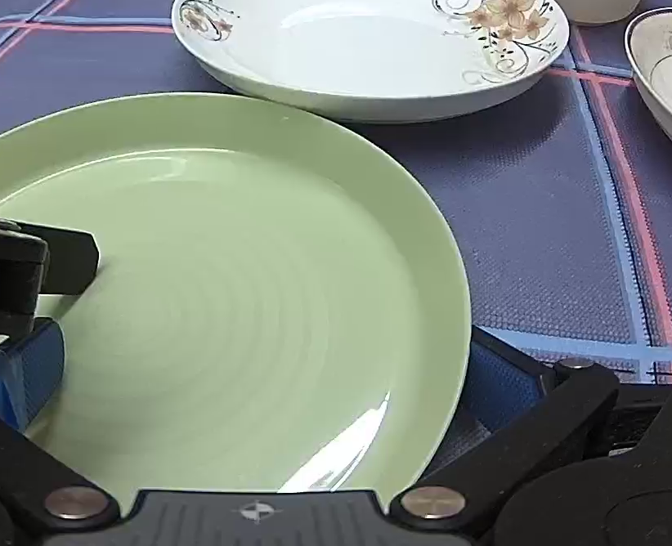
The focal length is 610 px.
In this image, the depth of pixel column 409, row 382 is roughly 13 centimetres.
In this image, the depth of pixel column 543, row 227 is roughly 20 centimetres.
In this image, the depth of pixel column 235, row 328 is roughly 15 centimetres.
In this image, the depth of pixel column 73, row 187 is roughly 18 centimetres.
In this image, the depth of pixel column 31, row 95 is roughly 25 centimetres.
In this image, the depth of pixel column 52, row 108 is roughly 24 centimetres.
Measured point to point, pixel column 409, row 382 and pixel column 73, row 187 are 12 centimetres apart.
